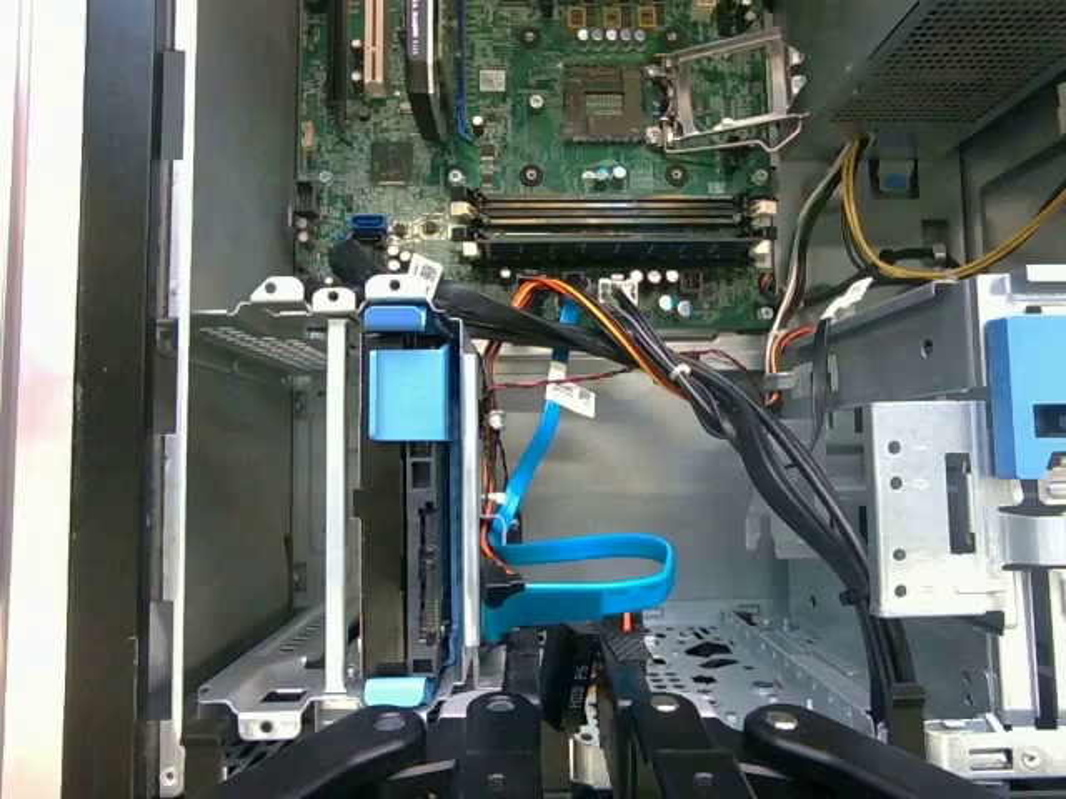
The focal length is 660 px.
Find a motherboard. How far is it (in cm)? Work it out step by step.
Pixel: (483, 133)
Edges: (298, 164), (770, 164)
Apparent size = 770 − 298 = 472 px
Physical size ≈ 24.3 cm
Distance = focal length × physical size / apparent size = 660 × 24.3 / 472 = 34.0 cm
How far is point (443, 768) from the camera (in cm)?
9.7
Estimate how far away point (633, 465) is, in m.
0.350
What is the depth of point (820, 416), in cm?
26.5
